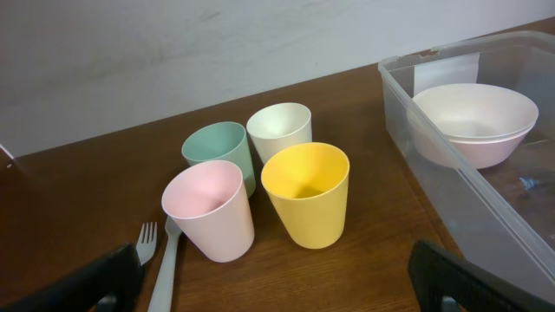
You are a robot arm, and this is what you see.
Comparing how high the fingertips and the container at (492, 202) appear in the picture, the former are lower.
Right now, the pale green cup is 29 cm from the gripper tips.
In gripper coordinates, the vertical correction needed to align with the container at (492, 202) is 3 cm down.
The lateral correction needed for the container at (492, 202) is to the right.
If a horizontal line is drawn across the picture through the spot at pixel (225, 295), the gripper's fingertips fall above it.
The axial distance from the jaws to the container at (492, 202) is 7 cm.
